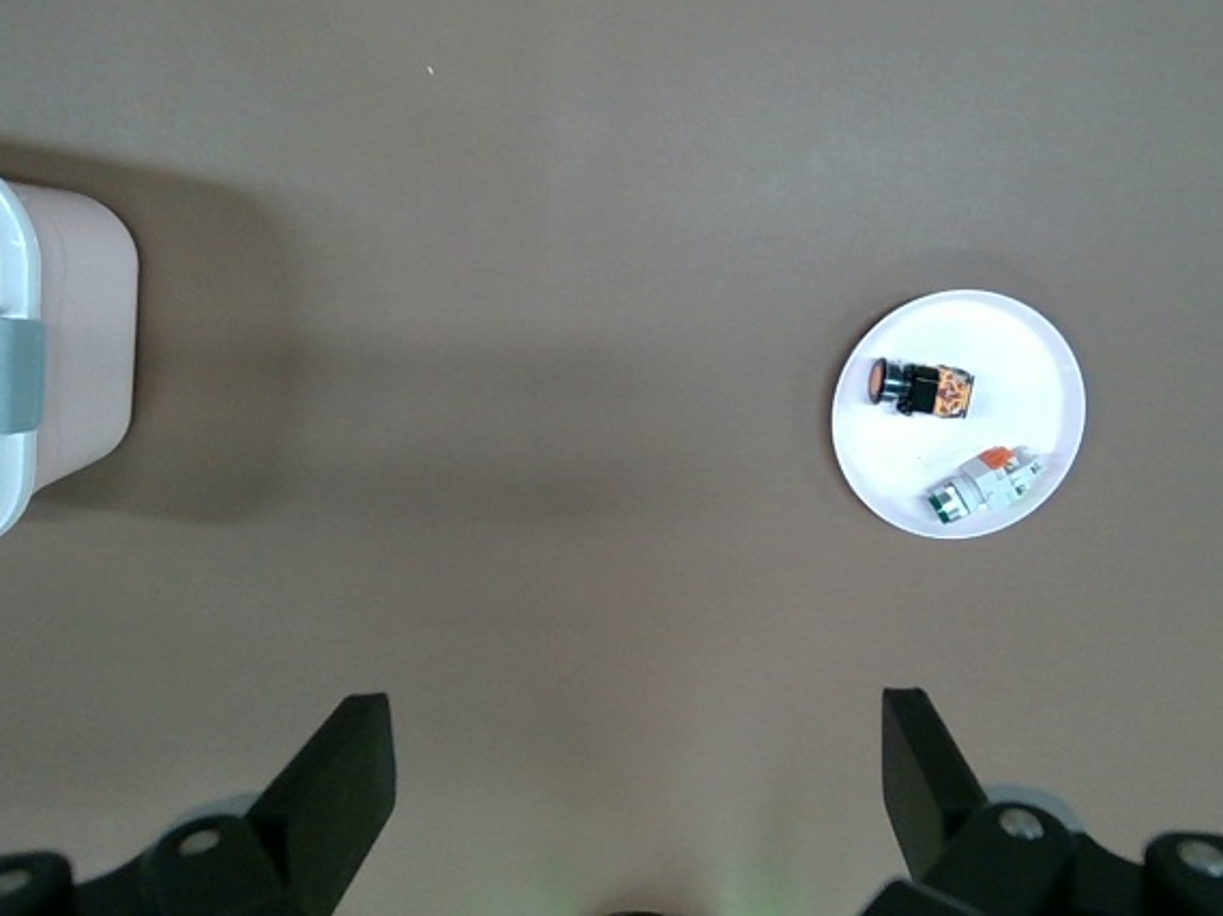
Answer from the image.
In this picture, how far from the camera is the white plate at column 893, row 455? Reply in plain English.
The photo places the white plate at column 893, row 455 at a depth of 620 mm.
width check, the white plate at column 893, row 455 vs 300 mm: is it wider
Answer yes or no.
no
